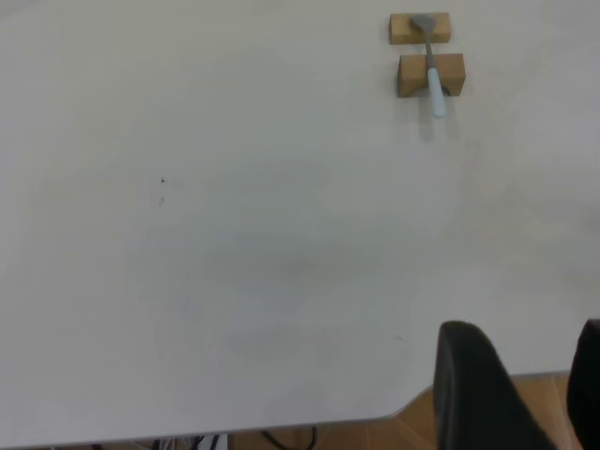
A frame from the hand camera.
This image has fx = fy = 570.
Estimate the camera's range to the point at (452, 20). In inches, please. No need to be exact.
24 in
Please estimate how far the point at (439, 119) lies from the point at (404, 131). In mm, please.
37 mm
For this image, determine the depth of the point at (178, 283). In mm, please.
501 mm
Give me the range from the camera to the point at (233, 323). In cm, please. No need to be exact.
48 cm
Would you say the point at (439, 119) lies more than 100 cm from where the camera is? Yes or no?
no
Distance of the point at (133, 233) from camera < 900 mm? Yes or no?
yes
